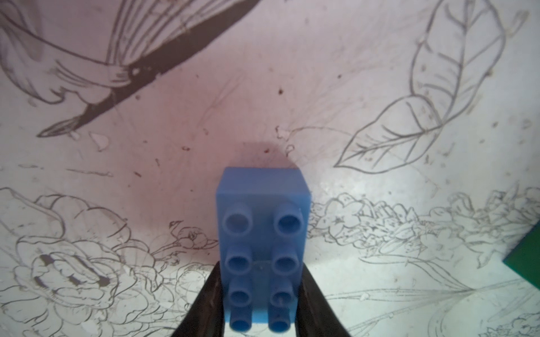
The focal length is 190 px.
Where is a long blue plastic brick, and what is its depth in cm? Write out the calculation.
Pixel: (272, 256)
Endpoints: (219, 249), (303, 251)
Size in pixels = √((303 - 219)² + (251 - 249)²) = 84 px
Actual size ≈ 3.1 cm
Distance = focal length · actual size / size in pixels = 190 · 3.1 / 84 = 7.0 cm
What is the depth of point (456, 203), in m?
0.09
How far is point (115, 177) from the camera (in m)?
0.08
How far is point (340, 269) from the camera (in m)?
0.10
